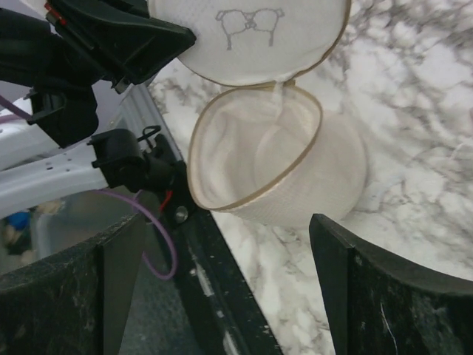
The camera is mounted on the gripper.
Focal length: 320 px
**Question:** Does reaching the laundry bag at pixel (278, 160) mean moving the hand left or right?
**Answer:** right

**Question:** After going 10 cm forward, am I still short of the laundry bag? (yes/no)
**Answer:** yes

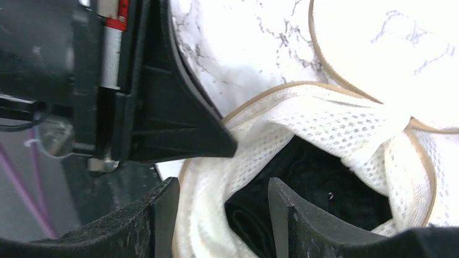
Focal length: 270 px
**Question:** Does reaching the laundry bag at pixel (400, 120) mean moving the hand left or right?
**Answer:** right

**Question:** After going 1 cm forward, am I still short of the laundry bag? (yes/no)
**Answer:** yes

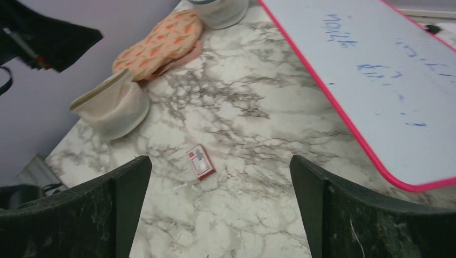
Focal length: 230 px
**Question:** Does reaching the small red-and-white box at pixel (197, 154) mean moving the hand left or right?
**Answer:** left

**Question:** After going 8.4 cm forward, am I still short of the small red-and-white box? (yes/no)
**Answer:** yes

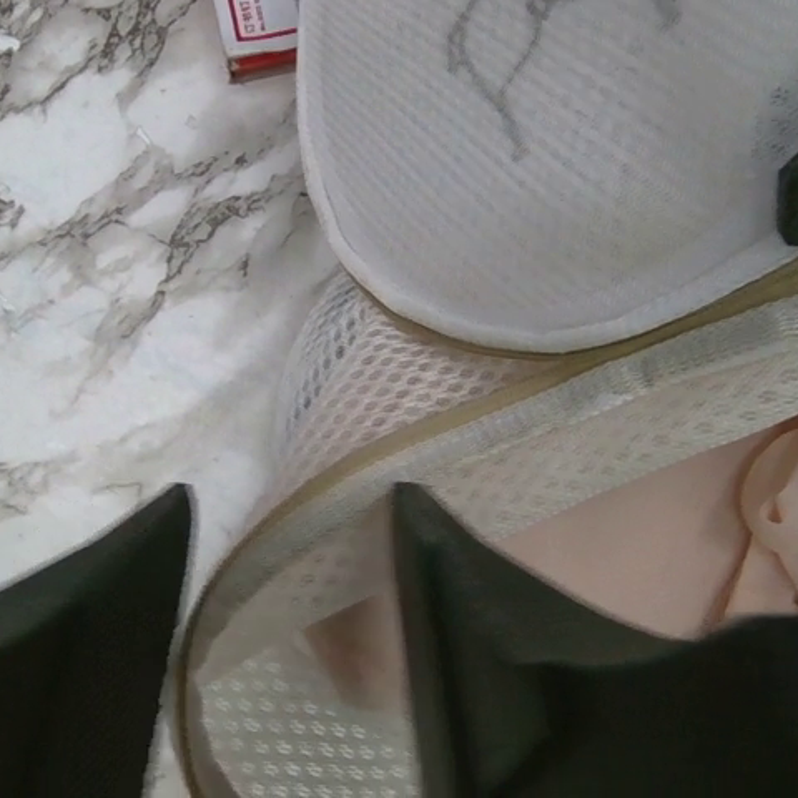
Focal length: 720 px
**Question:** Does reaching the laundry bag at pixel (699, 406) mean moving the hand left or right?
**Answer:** right

